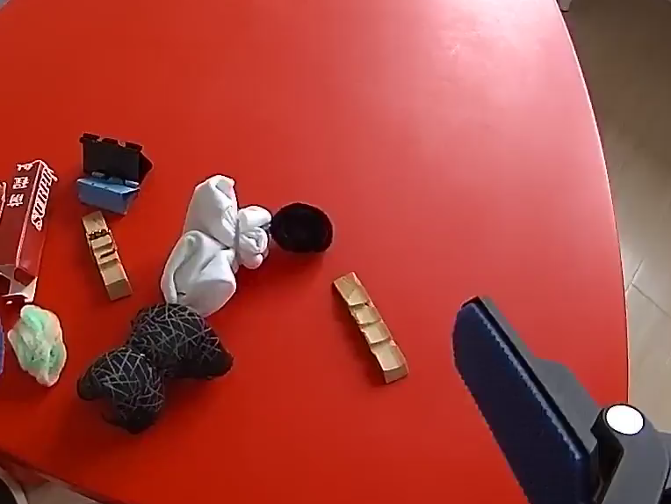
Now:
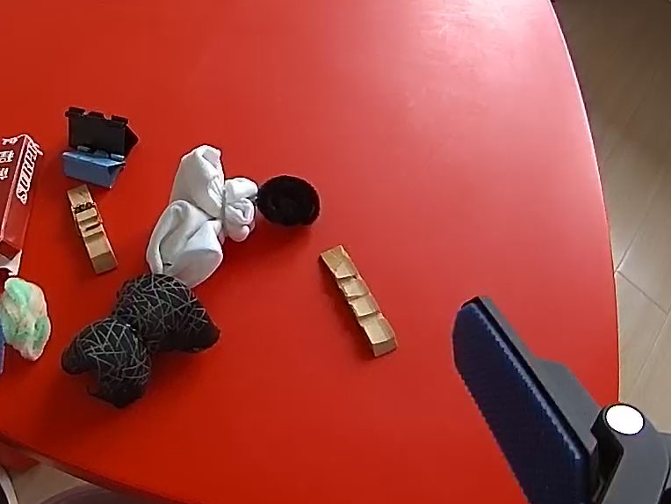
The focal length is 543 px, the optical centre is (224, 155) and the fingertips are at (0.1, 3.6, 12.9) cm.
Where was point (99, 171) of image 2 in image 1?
[113, 198]
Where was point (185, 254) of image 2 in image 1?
[199, 284]
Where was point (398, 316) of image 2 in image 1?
[409, 342]
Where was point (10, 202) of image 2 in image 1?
[25, 229]
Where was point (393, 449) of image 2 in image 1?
[401, 473]
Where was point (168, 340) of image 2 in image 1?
[181, 369]
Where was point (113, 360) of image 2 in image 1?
[127, 389]
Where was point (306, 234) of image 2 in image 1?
[318, 261]
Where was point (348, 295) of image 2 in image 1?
[360, 322]
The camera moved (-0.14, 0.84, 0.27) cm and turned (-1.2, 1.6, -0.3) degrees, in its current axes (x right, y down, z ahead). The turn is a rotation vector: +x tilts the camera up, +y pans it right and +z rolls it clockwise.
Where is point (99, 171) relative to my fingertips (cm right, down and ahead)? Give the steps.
Match in image 1: (113, 198)
Lens distortion: small
Without the rotation = (113, 198) rotated by (1.2, -1.6, 0.3) degrees = (97, 186)
Shift in y = 186 - 171 = 15 px
Pixels from centre = 186 - 155 = 31 px
Depth = (focal length · move down - pixels from centre · move ahead) / shift = (543 · 0.84 - 31 · 0.27) / 15 = (456.12 - 8.37) / 15 = 447.75 / 15 = 29.9 cm
Right of the camera ≈ -7.0 cm
Down from the camera ≈ 1.0 cm
Offset = (right, down, depth) - fingertips = (-7.0, 1.0, 29.9) - (0.1, 3.6, 12.9) = (-7.1, -2.6, 17.0) cm
Between the fingers? no
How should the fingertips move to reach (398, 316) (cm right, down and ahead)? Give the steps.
Match in image 1: (409, 342)
Lens distortion: too large to triangulate
Estimated depth ≈ 23.5 cm
Right of the camera ≈ 8.1 cm
Down from the camera ≈ 7.5 cm
Offset = (right, down, depth) - fingertips = (8.1, 7.5, 23.5) - (0.1, 3.6, 12.9) = (8.0, 3.9, 10.6) cm
Between the fingers? no
